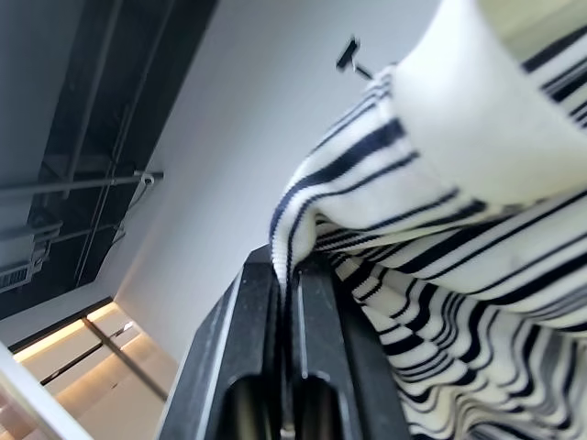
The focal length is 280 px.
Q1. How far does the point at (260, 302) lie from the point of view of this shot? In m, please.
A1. roughly 0.060 meters

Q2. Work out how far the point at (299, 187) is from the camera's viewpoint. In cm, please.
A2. roughly 6.8 centimeters

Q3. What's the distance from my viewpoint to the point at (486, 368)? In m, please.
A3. roughly 0.100 meters

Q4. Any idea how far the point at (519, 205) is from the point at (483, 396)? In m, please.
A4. roughly 0.085 meters

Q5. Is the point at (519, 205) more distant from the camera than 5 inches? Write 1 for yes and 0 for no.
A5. 0

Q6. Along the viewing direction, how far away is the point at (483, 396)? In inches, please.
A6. roughly 4.2 inches

